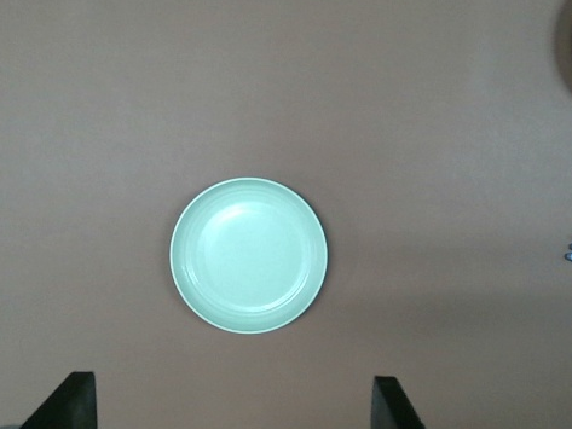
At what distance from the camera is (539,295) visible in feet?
2.065

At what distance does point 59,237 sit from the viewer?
0.607m

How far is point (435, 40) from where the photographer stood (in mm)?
612

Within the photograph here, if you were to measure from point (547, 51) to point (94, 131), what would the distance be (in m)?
0.594

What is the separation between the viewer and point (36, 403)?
2.019ft

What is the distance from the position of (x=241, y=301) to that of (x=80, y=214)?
242mm

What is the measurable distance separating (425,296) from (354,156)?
0.207 metres

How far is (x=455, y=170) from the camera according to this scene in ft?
2.033

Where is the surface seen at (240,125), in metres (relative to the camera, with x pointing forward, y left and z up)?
(0.608, 0.060, 0.116)

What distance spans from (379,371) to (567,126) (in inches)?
15.90

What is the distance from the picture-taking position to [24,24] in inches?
23.40

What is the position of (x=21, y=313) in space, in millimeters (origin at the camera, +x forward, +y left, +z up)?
(610, 357, -134)

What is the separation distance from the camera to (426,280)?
62.4 cm

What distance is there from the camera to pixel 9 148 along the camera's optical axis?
600 mm

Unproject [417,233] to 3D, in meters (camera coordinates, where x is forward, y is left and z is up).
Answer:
(0.621, -0.172, -0.026)

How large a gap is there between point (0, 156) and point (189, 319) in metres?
0.330

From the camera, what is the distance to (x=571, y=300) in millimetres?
631

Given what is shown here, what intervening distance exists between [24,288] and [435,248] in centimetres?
54.9
